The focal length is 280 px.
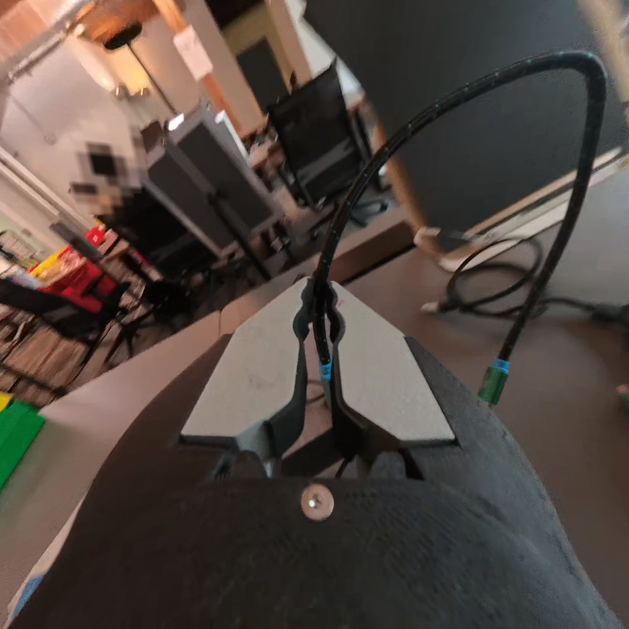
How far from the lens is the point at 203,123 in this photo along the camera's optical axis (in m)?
0.62

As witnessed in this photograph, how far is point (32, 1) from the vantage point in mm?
3295

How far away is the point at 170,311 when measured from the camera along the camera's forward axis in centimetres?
267.4

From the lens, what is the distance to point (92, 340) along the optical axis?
3005mm

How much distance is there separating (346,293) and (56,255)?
339.4 cm

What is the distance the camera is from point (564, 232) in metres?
0.18

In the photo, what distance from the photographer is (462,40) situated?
35.7 centimetres

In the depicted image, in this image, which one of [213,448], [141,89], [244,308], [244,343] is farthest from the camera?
[141,89]

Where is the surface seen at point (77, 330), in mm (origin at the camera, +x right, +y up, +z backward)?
(-1874, -125, -2243)

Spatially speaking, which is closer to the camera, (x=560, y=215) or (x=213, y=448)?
(x=213, y=448)

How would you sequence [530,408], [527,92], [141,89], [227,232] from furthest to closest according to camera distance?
[141,89], [227,232], [527,92], [530,408]

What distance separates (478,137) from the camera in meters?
0.36

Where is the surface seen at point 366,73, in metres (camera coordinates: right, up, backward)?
(0.071, 0.328, -0.370)

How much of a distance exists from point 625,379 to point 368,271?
16.33 inches

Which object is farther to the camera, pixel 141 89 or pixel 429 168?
pixel 141 89

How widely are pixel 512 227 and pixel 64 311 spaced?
271.0 cm

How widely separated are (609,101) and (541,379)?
14.67 inches

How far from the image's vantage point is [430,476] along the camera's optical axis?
0.189 ft

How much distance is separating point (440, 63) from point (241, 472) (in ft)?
1.67

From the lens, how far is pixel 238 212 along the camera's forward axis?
0.76 meters

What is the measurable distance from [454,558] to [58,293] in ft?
8.50

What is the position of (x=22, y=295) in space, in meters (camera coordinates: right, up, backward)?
(-1.934, 0.126, -1.881)
